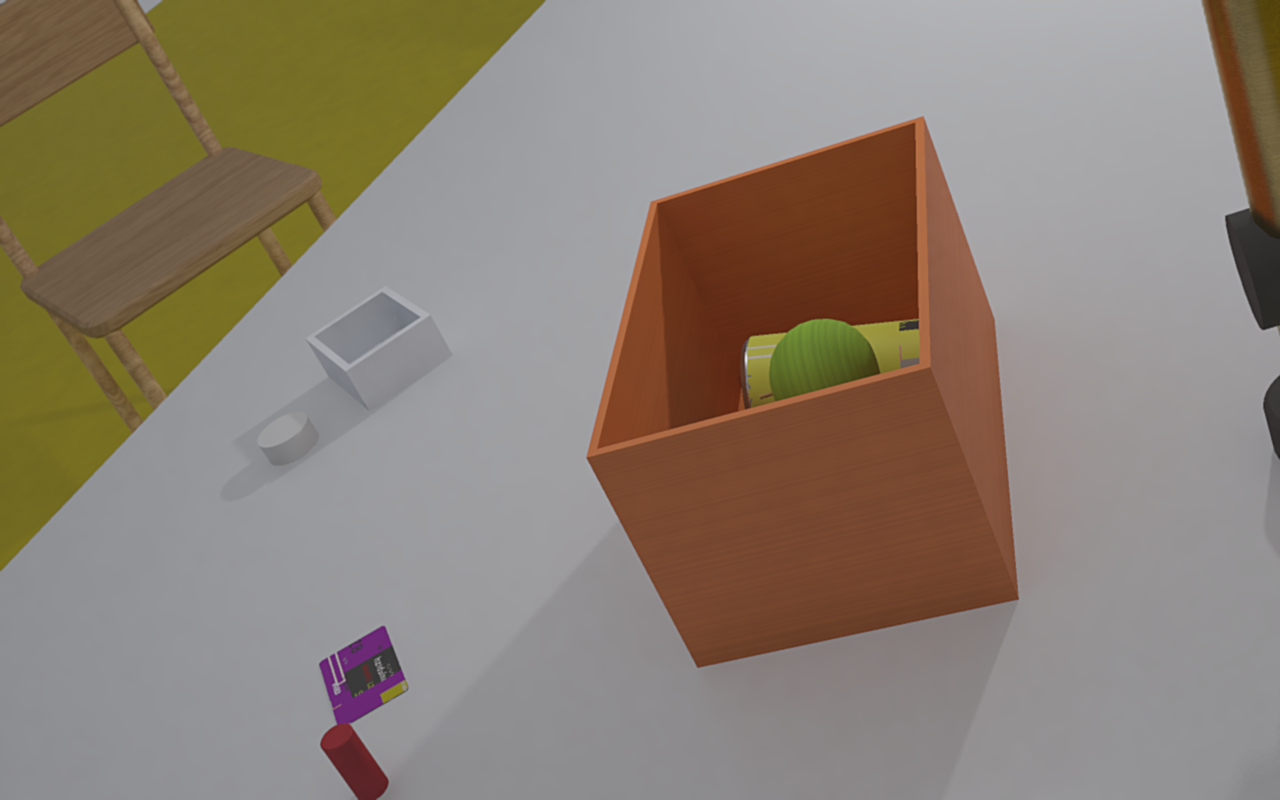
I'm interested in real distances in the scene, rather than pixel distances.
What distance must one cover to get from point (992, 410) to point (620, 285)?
49.7 centimetres

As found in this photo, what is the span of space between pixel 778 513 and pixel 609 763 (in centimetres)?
18.4

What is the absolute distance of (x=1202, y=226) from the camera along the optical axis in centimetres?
118.3

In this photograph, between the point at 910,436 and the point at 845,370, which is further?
the point at 845,370

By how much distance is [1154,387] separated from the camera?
1.058 meters

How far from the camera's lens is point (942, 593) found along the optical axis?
95.6 cm

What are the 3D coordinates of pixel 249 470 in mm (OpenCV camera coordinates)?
(-348, 63, 1474)

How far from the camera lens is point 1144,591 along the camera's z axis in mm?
917

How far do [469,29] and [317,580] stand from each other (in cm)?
346.2

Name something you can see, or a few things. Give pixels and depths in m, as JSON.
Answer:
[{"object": "cap", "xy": [288, 438], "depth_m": 1.445}, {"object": "card", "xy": [363, 676], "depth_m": 1.148}]

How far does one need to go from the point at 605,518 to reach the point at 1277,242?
51.1cm

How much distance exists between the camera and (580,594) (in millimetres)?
1126

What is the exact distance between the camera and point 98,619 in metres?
1.366

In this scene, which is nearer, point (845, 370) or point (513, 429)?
point (845, 370)

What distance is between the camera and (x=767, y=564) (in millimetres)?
960

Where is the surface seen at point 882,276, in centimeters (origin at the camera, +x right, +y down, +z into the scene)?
(17.3, -8.8, 117.8)

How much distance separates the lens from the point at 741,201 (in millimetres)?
1158

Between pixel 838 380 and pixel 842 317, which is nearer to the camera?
pixel 838 380
